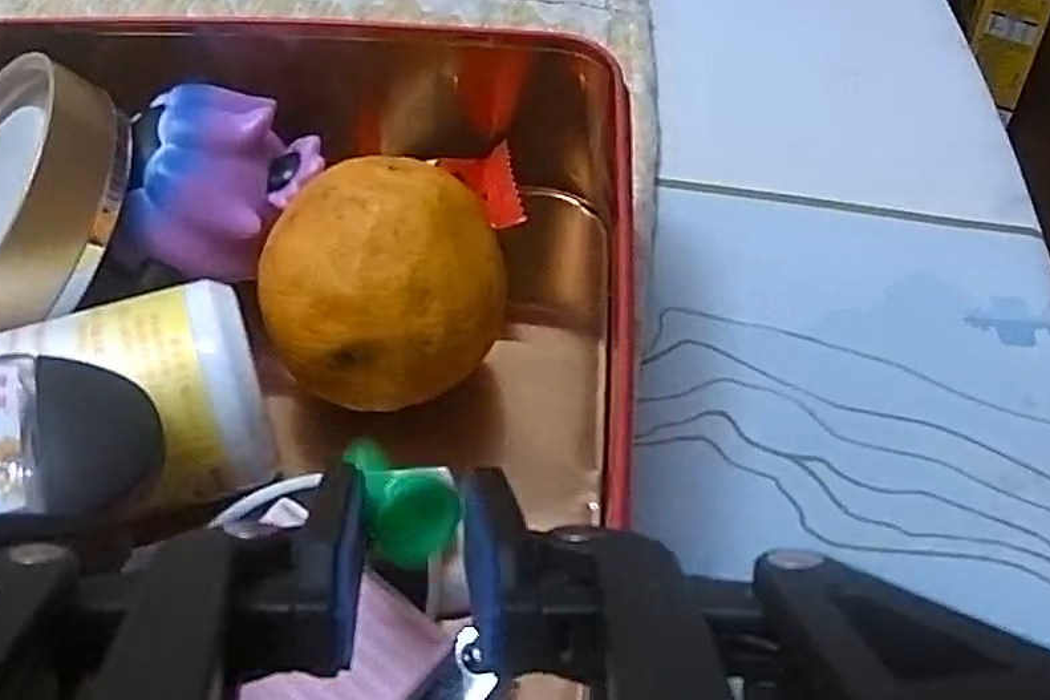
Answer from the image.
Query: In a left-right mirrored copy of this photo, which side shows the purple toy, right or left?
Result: right
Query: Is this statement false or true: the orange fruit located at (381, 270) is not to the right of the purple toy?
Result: false
